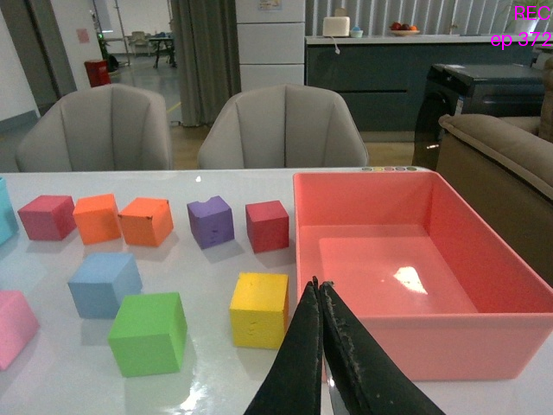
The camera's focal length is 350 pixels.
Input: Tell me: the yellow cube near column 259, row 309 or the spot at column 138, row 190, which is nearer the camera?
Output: The yellow cube near column 259, row 309
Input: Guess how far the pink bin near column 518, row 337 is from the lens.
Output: 317 millimeters
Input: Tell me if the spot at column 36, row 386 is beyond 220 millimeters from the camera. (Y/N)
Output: Y
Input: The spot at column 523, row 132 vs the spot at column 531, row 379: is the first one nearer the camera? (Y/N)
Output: N
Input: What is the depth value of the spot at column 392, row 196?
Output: 599 millimeters
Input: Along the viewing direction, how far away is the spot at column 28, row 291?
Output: 495 millimeters
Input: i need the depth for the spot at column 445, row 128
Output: 1632 millimeters
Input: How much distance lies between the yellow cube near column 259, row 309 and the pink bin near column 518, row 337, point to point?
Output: 250 millimeters
